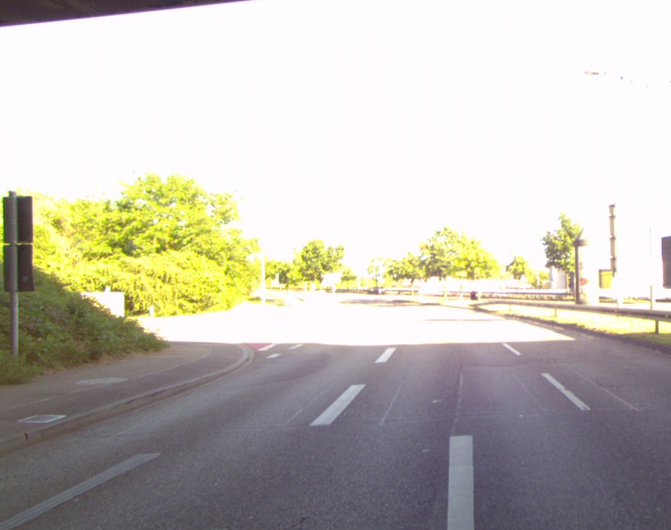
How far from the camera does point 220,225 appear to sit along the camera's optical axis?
204ft

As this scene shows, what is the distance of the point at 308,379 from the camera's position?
11296 mm

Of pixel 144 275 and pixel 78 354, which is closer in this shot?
pixel 78 354

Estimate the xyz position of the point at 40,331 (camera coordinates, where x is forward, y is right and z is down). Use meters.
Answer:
(13.42, -5.94, 1.50)

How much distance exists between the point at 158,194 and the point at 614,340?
58746 millimetres

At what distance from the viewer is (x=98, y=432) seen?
26.7 feet

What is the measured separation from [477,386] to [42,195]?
91.0m

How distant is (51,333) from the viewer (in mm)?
13527

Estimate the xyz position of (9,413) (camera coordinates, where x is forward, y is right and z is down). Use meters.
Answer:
(8.90, -4.32, 2.15)

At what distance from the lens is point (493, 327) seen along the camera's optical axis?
881 inches

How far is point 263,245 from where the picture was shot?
213 feet

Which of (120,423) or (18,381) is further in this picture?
(18,381)

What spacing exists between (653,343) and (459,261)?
38.8 meters

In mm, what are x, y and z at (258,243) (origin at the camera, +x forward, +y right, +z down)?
(61046, -7217, -2232)

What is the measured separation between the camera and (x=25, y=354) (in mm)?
12466

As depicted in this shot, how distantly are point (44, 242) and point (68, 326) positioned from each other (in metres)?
41.0

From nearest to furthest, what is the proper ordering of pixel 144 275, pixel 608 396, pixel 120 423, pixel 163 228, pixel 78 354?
pixel 608 396, pixel 120 423, pixel 78 354, pixel 144 275, pixel 163 228

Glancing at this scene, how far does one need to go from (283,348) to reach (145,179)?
52072 mm

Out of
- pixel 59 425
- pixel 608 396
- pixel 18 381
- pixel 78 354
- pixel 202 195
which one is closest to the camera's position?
pixel 608 396

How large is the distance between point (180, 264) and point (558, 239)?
3576 centimetres

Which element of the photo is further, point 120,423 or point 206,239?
point 206,239

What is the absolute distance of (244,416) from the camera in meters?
8.28

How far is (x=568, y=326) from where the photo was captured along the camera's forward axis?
18790 mm
